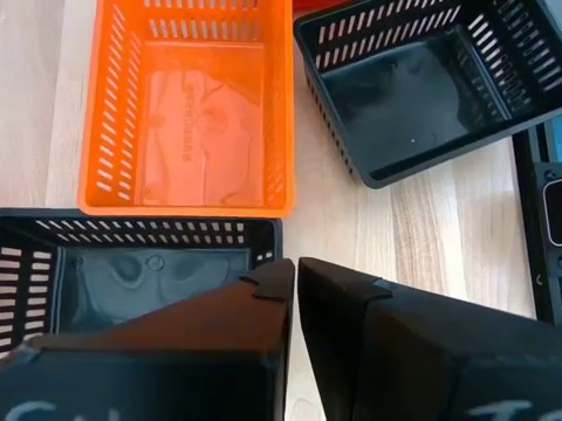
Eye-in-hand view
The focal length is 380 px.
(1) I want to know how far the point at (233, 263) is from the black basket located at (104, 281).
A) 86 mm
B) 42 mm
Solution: A
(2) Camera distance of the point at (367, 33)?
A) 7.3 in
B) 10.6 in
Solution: B
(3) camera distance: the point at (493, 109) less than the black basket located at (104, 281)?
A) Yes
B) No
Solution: B
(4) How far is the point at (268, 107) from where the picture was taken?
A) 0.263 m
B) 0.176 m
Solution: A
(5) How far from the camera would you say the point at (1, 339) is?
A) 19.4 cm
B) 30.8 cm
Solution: A
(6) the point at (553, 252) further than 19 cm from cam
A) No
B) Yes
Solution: B
